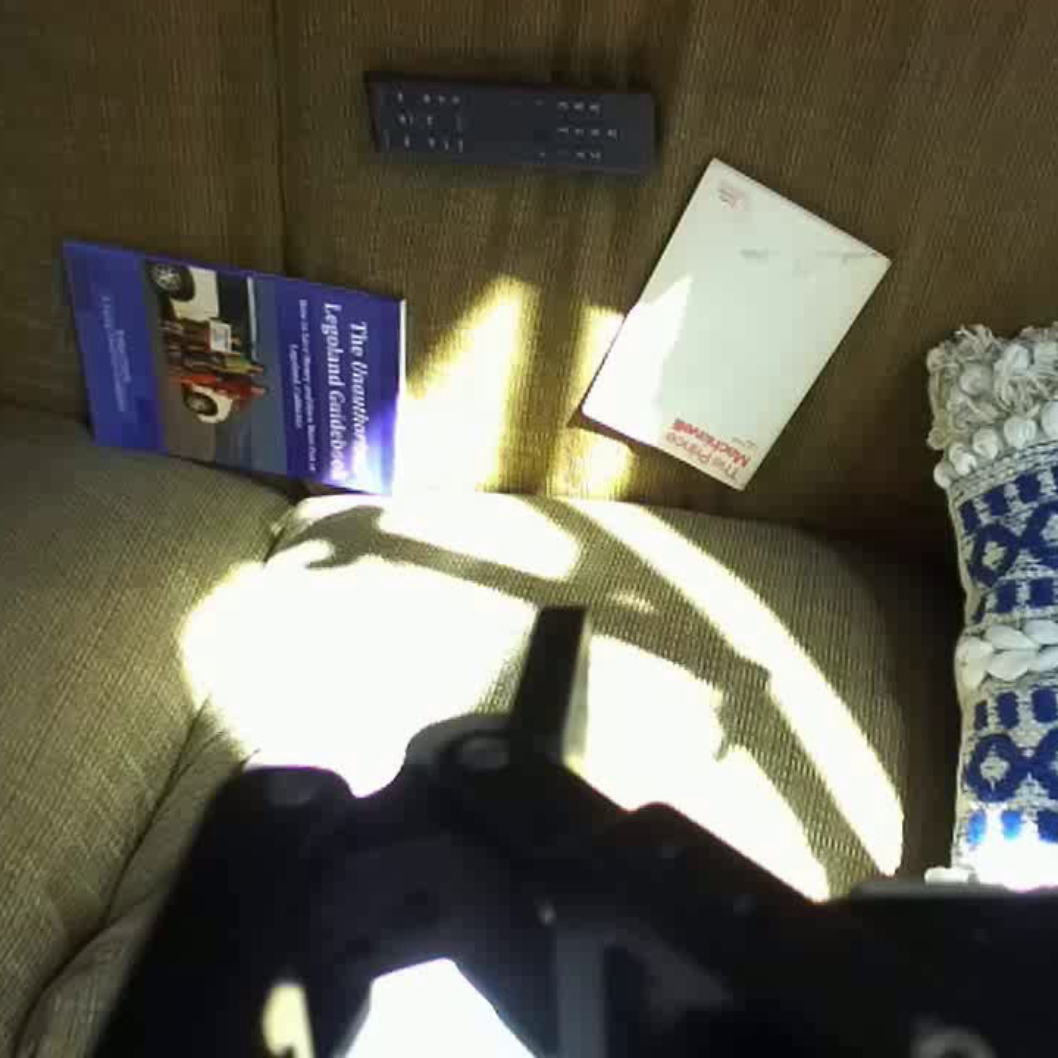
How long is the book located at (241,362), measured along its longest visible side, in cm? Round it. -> around 23 cm
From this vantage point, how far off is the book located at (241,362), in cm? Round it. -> Roughly 75 cm from the viewpoint.
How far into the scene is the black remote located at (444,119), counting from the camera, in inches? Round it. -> Depth: 25 in.
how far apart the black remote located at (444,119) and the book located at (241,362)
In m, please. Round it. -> I get 0.24 m.
